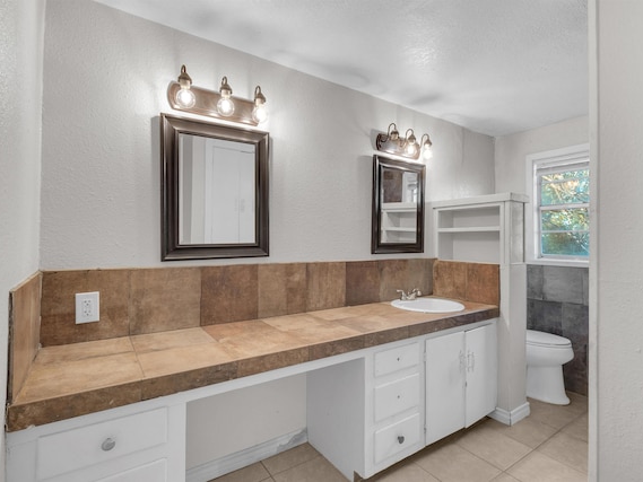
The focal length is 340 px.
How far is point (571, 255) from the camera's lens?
2.94 metres

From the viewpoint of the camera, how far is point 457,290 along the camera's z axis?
2694 mm

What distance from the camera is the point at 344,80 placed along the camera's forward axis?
2283mm

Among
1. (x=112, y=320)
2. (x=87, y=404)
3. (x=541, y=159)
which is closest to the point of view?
(x=87, y=404)

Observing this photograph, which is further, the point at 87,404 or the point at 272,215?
the point at 272,215

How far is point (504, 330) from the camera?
2.39 metres

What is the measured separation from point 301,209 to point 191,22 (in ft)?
3.67

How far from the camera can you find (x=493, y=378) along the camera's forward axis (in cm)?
241

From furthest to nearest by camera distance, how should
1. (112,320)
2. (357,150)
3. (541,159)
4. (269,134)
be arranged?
(541,159) > (357,150) > (269,134) > (112,320)

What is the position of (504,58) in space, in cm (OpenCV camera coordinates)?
(108, -108, 197)

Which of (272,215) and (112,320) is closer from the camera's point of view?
(112,320)

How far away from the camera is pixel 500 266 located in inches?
94.9

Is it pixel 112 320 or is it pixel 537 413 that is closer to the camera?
pixel 112 320

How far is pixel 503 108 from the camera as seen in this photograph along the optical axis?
2717 mm

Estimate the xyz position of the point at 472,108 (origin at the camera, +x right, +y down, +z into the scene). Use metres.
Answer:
(1.23, -1.07, 2.72)

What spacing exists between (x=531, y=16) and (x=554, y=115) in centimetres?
155

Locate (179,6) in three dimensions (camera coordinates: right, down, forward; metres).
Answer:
(-0.65, -1.09, 1.60)

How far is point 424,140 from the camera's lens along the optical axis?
2.76 metres

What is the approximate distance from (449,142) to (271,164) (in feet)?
5.88

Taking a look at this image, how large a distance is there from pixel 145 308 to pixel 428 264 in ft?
6.89

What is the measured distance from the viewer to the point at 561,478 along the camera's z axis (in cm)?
182

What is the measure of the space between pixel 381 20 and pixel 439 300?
74.2 inches

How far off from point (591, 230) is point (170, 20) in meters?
1.98
